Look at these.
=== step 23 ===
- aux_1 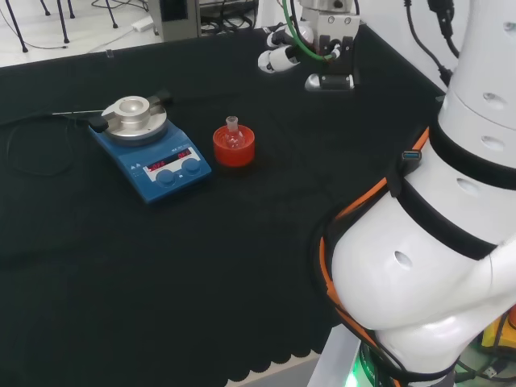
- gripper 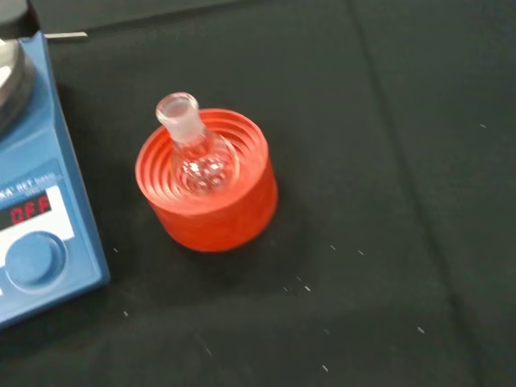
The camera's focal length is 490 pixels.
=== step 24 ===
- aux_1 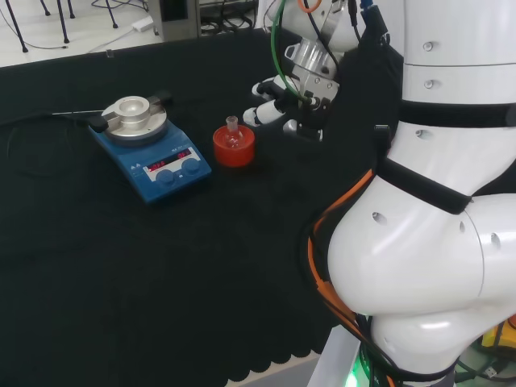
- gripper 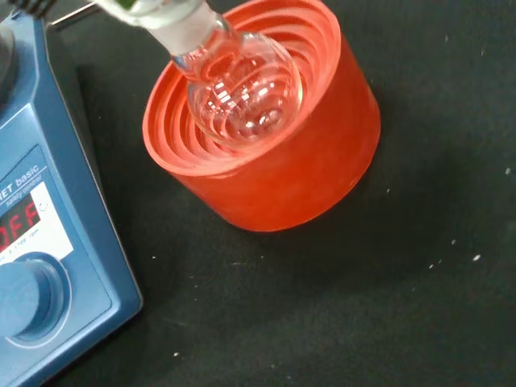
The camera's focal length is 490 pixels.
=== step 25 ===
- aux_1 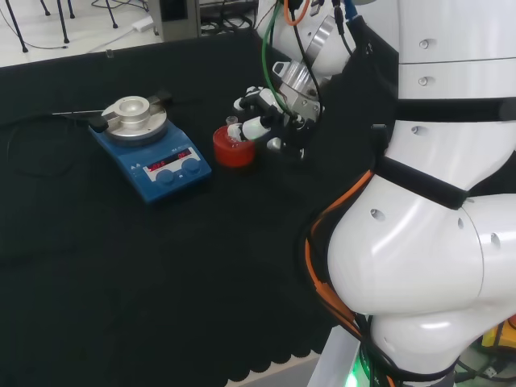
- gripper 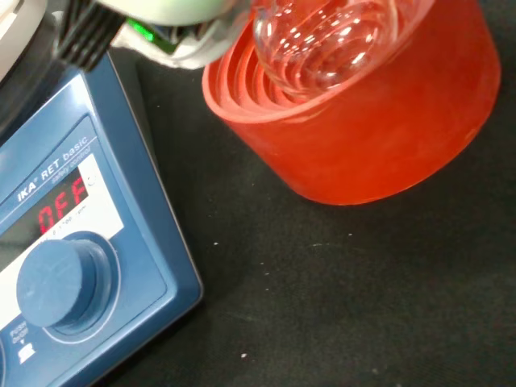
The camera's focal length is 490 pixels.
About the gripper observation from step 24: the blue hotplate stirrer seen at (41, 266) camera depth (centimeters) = 21.3
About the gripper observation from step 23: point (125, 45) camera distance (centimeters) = 51.4
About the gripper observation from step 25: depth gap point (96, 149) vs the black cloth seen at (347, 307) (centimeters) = 4.7
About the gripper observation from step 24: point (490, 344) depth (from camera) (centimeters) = 15.2
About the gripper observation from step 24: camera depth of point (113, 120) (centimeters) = 32.4
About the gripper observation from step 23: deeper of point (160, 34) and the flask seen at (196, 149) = point (160, 34)
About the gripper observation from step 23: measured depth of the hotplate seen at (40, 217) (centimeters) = 34.1
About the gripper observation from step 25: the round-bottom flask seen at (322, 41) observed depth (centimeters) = 16.4
